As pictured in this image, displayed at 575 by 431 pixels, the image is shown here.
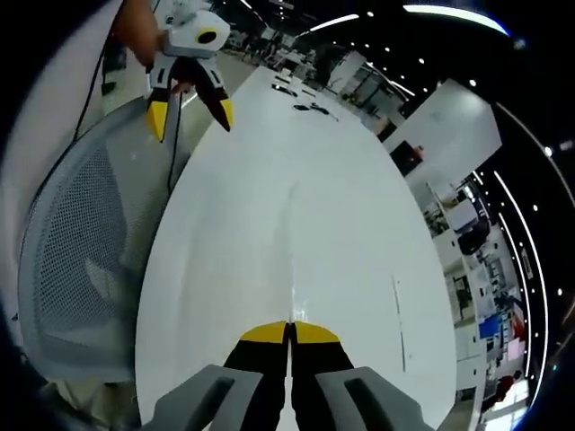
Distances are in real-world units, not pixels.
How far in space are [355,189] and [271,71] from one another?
130.1cm

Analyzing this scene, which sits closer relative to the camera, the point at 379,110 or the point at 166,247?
the point at 166,247

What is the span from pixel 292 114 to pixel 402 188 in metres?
0.785

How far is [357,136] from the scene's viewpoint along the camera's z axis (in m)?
1.047

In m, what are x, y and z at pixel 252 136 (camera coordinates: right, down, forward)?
(-0.103, -0.267, 0.484)

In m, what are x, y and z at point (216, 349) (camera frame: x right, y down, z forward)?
(-0.098, 0.162, 0.208)

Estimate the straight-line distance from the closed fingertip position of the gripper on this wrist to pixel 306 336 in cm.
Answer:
4.1

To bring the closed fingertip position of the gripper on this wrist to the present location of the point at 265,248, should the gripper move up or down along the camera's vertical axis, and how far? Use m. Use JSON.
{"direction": "up", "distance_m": 0.024}

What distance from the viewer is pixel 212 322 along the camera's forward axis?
22.6cm

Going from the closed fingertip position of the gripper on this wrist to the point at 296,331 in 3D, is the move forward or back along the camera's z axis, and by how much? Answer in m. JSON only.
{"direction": "back", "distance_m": 0.036}

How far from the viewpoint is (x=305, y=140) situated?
627mm

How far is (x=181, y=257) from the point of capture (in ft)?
0.816

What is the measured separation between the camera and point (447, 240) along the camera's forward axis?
5.585 ft

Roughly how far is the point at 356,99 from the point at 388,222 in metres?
6.140

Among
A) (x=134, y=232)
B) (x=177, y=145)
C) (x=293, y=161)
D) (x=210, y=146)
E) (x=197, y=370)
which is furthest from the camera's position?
(x=293, y=161)

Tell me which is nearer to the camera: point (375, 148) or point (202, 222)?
point (202, 222)

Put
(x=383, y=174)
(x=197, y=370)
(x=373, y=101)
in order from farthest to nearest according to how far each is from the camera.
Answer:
(x=373, y=101), (x=383, y=174), (x=197, y=370)

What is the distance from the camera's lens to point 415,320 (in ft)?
1.485

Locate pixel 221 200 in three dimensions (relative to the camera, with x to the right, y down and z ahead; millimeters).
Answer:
(-123, -55, 332)

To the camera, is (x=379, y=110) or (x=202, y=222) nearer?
(x=202, y=222)

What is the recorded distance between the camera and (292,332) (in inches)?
3.88

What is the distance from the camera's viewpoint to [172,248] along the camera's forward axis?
0.809 feet

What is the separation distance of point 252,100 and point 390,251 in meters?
0.762

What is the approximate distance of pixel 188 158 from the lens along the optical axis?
34.8 centimetres

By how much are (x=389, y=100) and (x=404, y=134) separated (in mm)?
3208

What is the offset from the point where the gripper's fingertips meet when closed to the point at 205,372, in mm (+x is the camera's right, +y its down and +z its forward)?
(-41, -4, -78)

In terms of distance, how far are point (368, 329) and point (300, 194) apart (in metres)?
0.352
